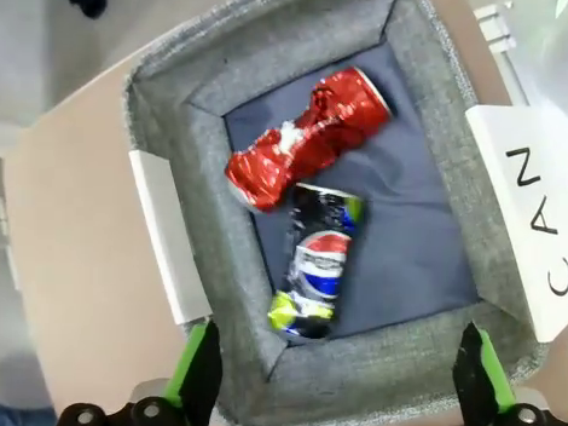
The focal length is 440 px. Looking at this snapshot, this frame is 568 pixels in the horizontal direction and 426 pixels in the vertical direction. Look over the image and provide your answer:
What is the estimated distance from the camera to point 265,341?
35.5 cm

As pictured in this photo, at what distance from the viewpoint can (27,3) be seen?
1716 millimetres

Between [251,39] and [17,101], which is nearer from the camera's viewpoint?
[251,39]

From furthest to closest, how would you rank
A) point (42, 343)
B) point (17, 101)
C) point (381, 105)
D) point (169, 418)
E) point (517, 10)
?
1. point (17, 101)
2. point (42, 343)
3. point (517, 10)
4. point (381, 105)
5. point (169, 418)

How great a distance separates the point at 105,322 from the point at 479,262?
382mm

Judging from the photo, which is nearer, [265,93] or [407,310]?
[407,310]

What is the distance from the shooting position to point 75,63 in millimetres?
1721

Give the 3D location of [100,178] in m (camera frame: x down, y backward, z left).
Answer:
(-0.039, -0.455, 0.202)

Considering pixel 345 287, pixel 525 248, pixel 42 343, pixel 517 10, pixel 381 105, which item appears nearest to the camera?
pixel 525 248

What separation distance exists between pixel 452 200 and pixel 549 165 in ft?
0.28

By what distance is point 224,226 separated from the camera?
367 mm

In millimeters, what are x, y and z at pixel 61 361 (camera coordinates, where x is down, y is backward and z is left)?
(182, -481, 283)

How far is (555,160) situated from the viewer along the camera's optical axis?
0.24 meters

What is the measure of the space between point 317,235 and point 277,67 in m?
0.15

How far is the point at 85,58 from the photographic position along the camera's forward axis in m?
1.70

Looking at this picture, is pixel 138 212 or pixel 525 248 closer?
pixel 525 248

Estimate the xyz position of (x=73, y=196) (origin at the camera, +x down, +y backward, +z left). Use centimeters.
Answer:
(-2.1, -47.3, 24.7)

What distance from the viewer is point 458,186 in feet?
0.99

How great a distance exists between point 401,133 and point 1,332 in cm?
222.8

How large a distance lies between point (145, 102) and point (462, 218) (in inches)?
10.14

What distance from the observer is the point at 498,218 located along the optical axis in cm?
27.5

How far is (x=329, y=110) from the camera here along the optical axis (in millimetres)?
308

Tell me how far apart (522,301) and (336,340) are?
0.481 ft
